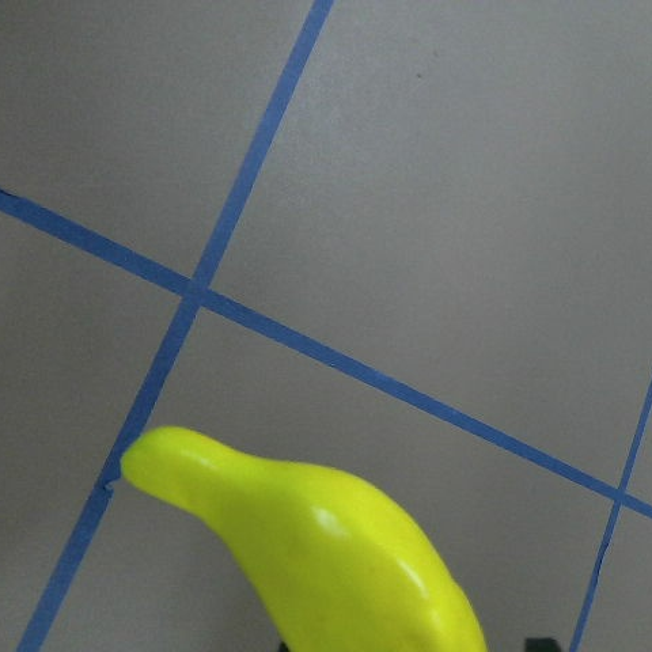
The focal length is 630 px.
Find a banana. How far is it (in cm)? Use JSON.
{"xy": [349, 577], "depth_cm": 17.0}
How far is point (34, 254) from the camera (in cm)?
28.8
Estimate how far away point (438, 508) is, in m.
0.424
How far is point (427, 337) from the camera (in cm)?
41.2
